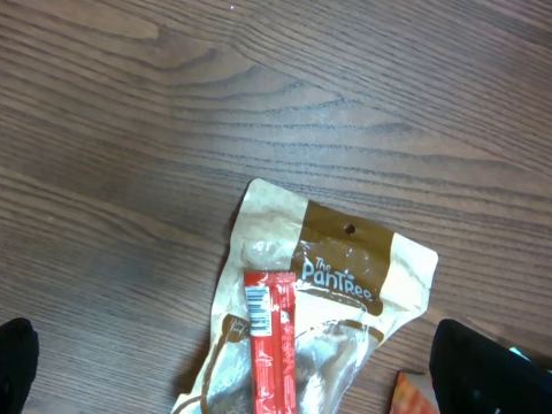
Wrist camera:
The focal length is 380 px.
If I poke the snack bag near [361, 268] on its right side, will it slide toward the centre of the photo?
yes

Suppose a toy car drives from the snack bag near [361, 268] straight to the photo's left side. Does it have to cross the middle of the photo?
yes

